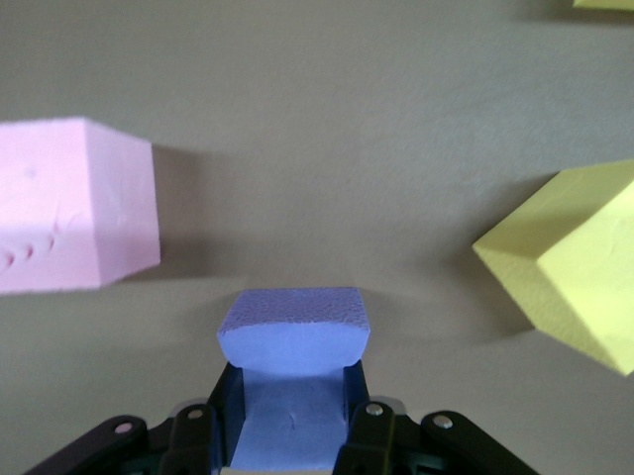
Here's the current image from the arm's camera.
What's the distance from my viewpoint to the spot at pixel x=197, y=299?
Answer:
20.3 cm, roughly.
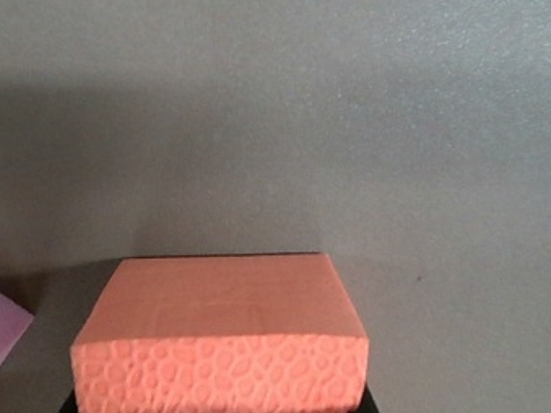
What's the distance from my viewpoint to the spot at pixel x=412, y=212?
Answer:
18.8 cm, roughly.
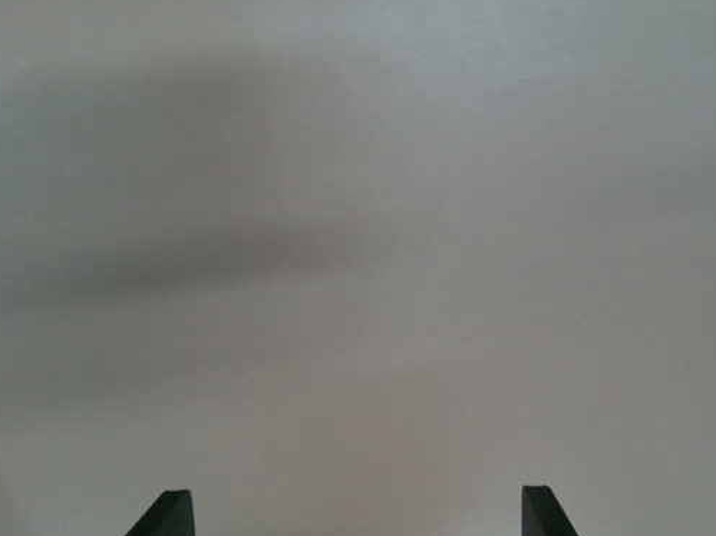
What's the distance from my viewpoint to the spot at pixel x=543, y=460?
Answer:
52.1 cm, roughly.
